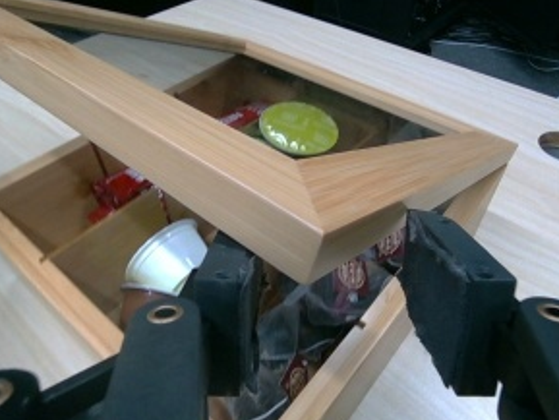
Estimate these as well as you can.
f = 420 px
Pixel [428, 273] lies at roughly 8.3 centimeters from the camera.
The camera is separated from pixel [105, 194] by 28.1 centimeters.
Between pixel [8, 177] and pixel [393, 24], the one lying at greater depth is pixel [393, 24].
